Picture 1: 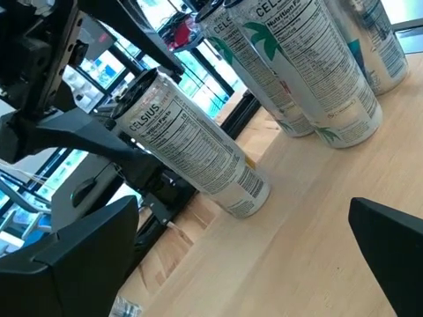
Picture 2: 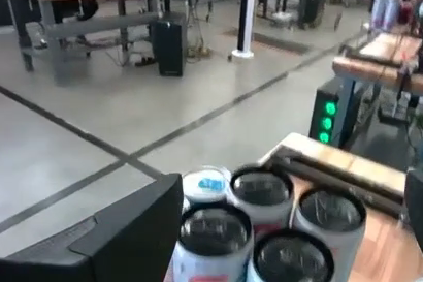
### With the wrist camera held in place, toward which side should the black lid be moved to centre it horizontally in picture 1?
Right

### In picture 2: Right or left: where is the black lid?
Right

